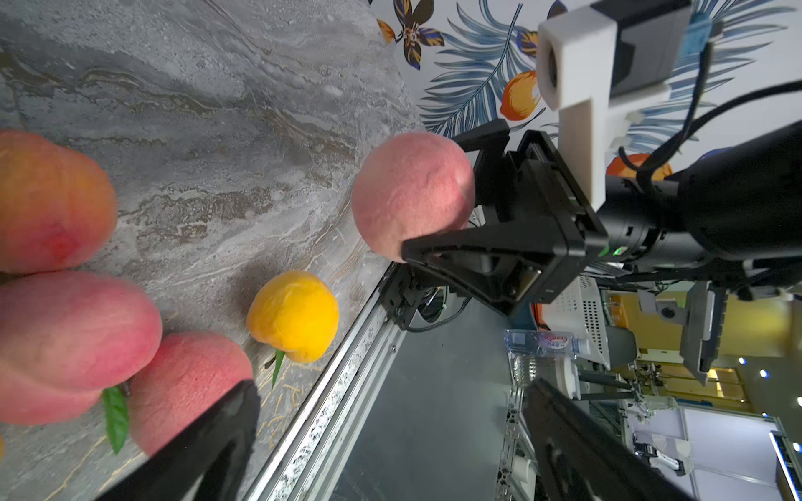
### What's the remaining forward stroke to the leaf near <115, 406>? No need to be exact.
4 cm along the approach axis.

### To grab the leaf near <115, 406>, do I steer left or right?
The answer is left.

